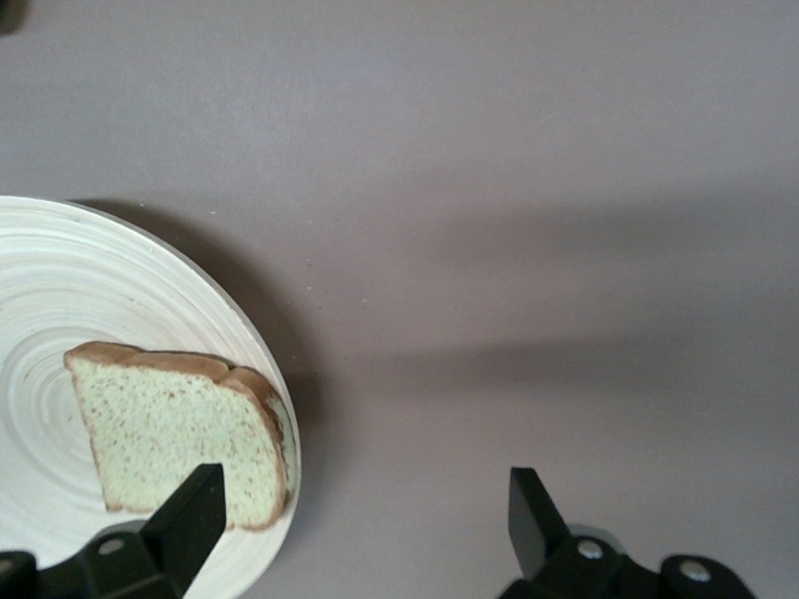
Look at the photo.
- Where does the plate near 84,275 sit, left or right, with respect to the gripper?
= left
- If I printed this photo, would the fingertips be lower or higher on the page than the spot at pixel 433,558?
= higher
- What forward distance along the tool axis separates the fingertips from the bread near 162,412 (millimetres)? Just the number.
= 113
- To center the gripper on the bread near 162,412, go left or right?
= left
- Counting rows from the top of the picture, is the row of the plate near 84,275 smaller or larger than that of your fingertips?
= smaller
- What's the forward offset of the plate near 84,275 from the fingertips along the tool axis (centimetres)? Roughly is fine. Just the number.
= 12
